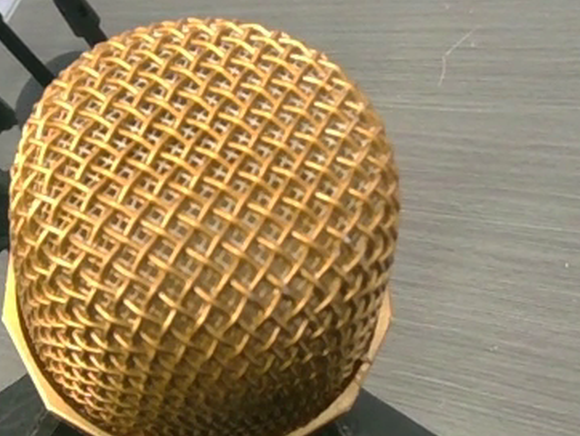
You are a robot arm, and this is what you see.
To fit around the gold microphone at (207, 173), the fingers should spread 5.5 centimetres.
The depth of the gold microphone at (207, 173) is 7.6 centimetres.
